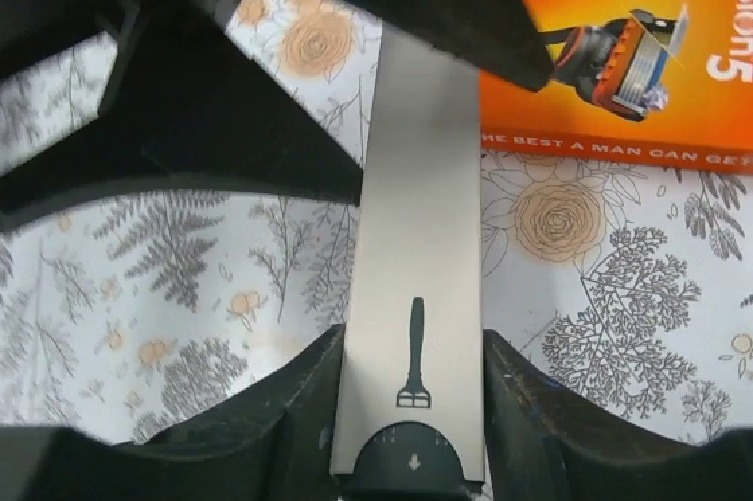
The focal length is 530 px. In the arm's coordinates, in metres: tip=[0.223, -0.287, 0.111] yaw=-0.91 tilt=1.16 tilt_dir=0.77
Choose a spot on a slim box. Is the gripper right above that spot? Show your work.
Slim box: at (414, 285)
Going straight down, the gripper lands at: (414, 338)
Offset right in the picture ~ 0.005 m
Offset up in the picture ~ 0.010 m
Picture right, in the arm's axes = (cos(yaw), sin(yaw)) = (cos(-0.91), sin(-0.91)) = (0.614, -0.790)
Picture up, in the arm's axes = (-sin(yaw), cos(yaw)) = (0.790, 0.614)
Move = offset right * picture right + offset up * picture up = 0.005 * (0.614, -0.790) + 0.010 * (0.790, 0.614) = (0.011, 0.002) m
Goal = tip + move = (0.223, -0.287) + (0.011, 0.002) = (0.234, -0.285) m
Distance to move = sqrt(0.011**2 + 0.002**2) = 0.011 m
Lined up (within 0.02 m)? 0.011 < 0.02, so yes
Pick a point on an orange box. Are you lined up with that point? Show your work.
Orange box: at (646, 69)
Going straight down, the gripper lands at: (414, 338)
Offset right in the picture ~ 0.084 m
Offset up in the picture ~ 0.121 m
Picture right, in the arm's axes = (cos(yaw), sin(yaw)) = (cos(-0.91), sin(-0.91)) = (0.614, -0.790)
Picture up, in the arm's axes = (-sin(yaw), cos(yaw)) = (0.790, 0.614)
Move = offset right * picture right + offset up * picture up = 0.084 * (0.614, -0.790) + 0.121 * (0.790, 0.614) = (0.147, 0.008) m
Goal = tip + move = (0.223, -0.287) + (0.147, 0.008) = (0.370, -0.279) m
Distance to move = sqrt(0.147**2 + 0.008**2) = 0.147 m
Lined up (within 0.02 m)? 0.147 >= 0.02, so no
